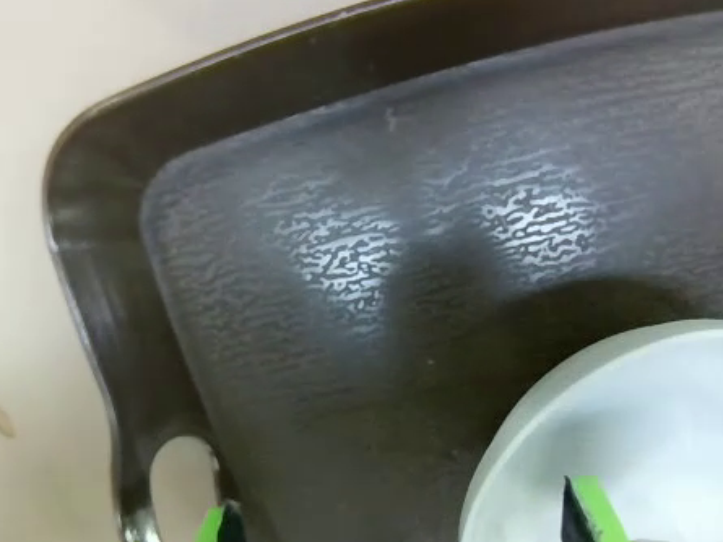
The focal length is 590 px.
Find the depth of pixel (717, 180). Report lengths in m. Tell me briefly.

In camera coordinates, pixel (717, 180) has a depth of 0.169 metres.

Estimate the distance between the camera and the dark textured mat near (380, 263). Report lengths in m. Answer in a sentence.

The dark textured mat near (380, 263) is at a depth of 0.169 metres.

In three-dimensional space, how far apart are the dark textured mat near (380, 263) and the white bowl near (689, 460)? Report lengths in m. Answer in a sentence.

The 3D distance between the dark textured mat near (380, 263) and the white bowl near (689, 460) comes to 0.109 metres.

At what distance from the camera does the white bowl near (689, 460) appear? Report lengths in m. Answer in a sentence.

The estimated depth of the white bowl near (689, 460) from the camera is 0.149 metres.

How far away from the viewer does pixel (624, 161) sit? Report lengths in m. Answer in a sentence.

From where the picture was taken, pixel (624, 161) is about 0.165 metres away.

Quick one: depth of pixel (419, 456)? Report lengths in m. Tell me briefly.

The scene depth at pixel (419, 456) is 0.181 metres.

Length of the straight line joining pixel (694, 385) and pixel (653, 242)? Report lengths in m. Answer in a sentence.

The vector from pixel (694, 385) to pixel (653, 242) has a length of 0.051 metres.

